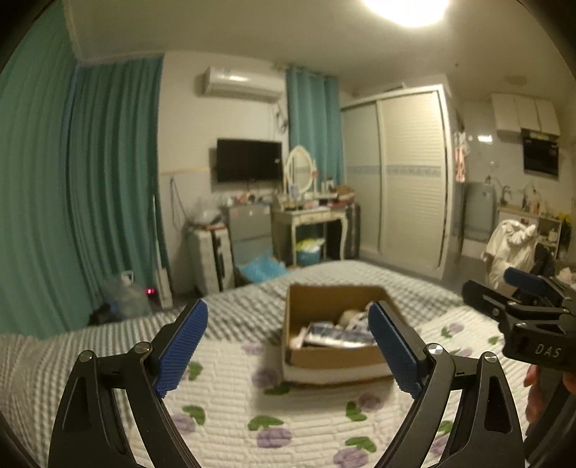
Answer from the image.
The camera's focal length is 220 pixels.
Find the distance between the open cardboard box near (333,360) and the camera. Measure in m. 0.28
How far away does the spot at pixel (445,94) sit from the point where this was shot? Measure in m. 1.40
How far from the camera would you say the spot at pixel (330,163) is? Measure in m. 2.63
